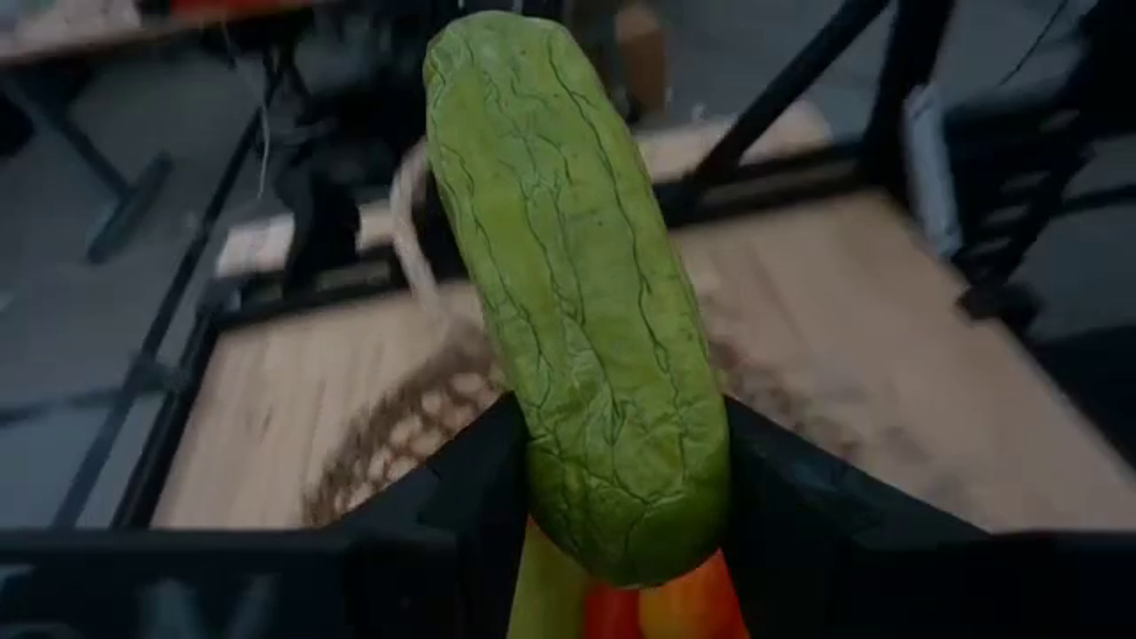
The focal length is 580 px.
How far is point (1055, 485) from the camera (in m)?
0.38
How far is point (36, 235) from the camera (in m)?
2.57
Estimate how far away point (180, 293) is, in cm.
214.0
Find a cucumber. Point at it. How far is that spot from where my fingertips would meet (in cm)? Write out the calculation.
Where the fingertips would meet: pixel (625, 425), depth ≈ 11.0 cm
Cucumber: pixel (586, 304), depth ≈ 9.1 cm
Forward = object depth − fingertip depth = 9.1 − 11.0 = -1.9 cm
Right of the fingertips ≈ -0.8 cm
Down from the fingertips ≈ -2.2 cm
Distance = √(forward² + right² + down²) = √((-1.9)² + (-0.8)² + (-2.2)²) = 3.0 cm
